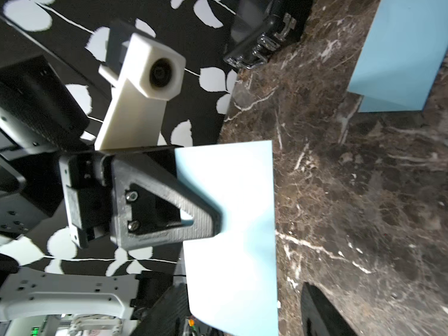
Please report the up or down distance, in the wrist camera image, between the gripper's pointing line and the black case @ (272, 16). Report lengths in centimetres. up by 16.1 centimetres
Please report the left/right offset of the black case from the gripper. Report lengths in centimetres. right by 4.8 centimetres
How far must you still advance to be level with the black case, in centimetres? approximately 34.0 centimetres
